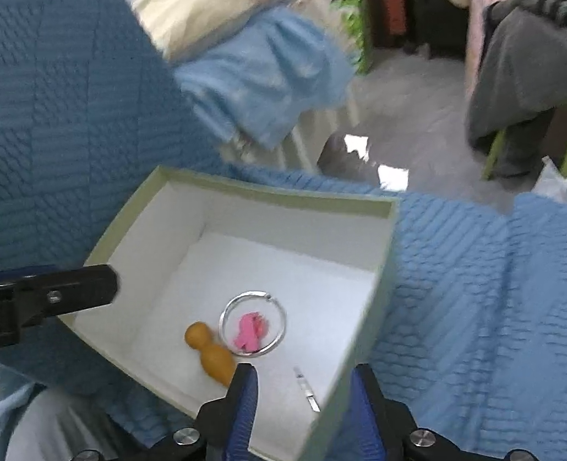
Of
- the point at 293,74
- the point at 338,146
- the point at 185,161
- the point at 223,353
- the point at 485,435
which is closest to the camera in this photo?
the point at 485,435

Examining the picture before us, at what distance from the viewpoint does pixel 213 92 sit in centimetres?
41.2

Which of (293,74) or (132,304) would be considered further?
(293,74)

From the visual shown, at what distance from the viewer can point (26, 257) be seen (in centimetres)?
22.6

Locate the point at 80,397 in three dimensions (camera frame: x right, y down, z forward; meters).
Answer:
(-0.204, 0.154, 0.258)

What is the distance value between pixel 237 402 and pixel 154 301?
28.8 cm

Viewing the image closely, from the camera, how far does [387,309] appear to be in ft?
0.905

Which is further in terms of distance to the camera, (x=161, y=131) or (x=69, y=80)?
(x=161, y=131)

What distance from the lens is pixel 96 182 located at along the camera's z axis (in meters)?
0.283

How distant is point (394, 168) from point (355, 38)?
2.084ft

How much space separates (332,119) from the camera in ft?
2.784

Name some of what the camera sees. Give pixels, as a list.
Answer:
- box [358,343]

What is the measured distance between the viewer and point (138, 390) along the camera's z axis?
282mm

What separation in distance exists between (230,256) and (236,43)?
1.069 ft

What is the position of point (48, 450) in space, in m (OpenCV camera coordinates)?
(-0.210, 0.176, 0.193)

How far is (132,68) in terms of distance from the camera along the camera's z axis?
0.292m

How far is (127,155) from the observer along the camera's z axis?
308 millimetres

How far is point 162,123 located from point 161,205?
91 millimetres
